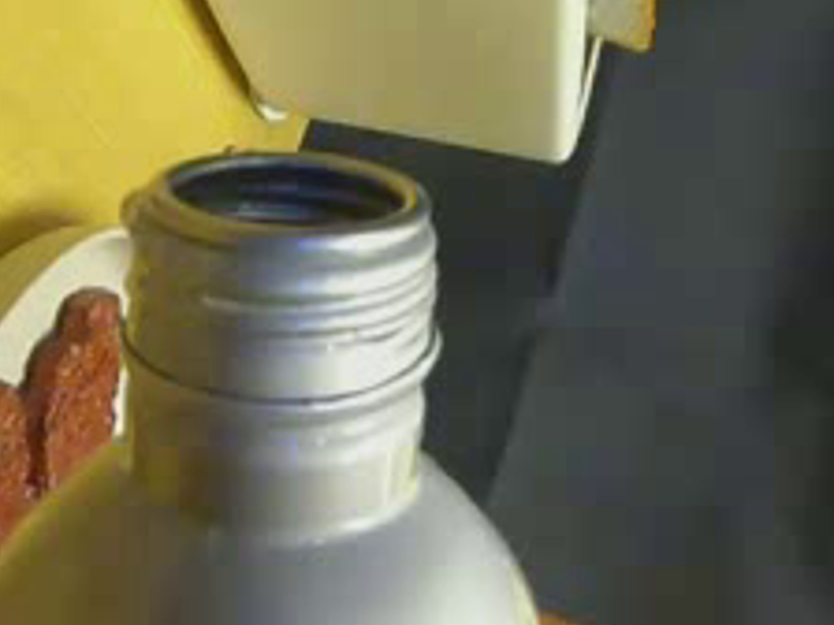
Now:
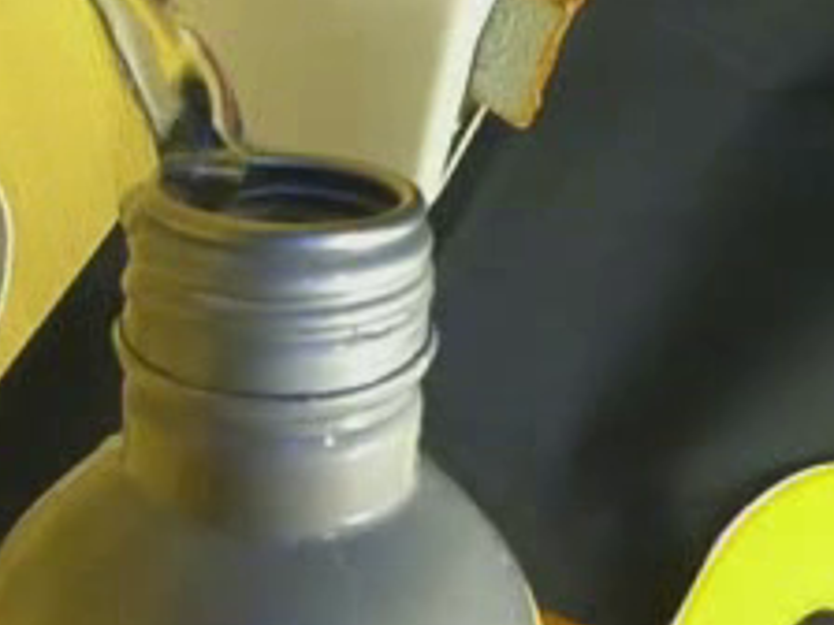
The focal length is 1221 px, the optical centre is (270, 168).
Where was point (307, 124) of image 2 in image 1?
[428, 104]
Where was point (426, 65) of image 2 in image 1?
[547, 26]
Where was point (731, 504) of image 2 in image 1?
out of view
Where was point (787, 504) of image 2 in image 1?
out of view
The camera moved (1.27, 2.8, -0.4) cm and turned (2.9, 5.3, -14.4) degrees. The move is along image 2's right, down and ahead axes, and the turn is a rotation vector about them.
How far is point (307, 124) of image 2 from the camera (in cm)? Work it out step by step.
Match in image 1: (428, 104)
Lens distortion: too large to triangulate
Estimated depth ≈ 51.8 cm
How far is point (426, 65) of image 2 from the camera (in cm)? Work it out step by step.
Match in image 1: (547, 26)
Lens distortion: too large to triangulate
Estimated depth ≈ 44.4 cm
